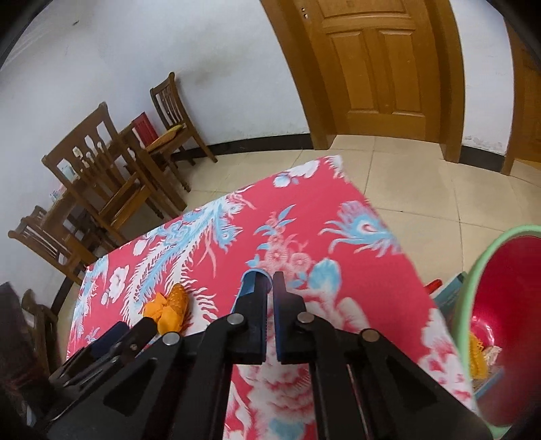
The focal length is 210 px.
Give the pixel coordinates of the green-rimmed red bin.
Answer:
(507, 304)

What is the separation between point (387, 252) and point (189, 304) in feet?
0.676

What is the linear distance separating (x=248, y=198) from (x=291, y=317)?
0.735 ft

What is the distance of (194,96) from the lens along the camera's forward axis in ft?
4.573

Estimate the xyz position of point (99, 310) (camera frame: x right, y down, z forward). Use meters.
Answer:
(-0.292, 0.148, 0.245)

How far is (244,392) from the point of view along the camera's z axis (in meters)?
0.125

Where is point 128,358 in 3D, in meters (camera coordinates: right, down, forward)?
(-0.099, 0.095, 0.099)

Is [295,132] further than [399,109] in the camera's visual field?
Yes

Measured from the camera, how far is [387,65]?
2.608 ft

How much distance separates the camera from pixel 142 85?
143.0cm

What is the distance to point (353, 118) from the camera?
1.199 metres

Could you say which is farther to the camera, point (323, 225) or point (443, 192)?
point (443, 192)

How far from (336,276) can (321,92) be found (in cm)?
131.2

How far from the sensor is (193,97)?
1407 millimetres

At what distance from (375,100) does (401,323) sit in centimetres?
137.5

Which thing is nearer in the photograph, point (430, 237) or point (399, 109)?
point (430, 237)

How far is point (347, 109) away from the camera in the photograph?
1.172 meters

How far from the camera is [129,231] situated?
157.5 cm
